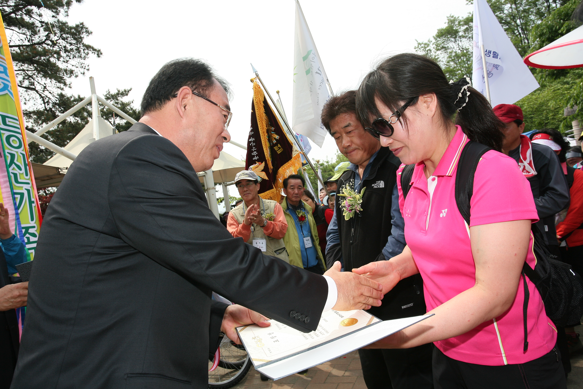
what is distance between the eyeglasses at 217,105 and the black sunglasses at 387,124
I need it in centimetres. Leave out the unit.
37.5
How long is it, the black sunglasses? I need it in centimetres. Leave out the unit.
12.8
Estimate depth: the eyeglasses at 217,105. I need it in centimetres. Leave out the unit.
93.0
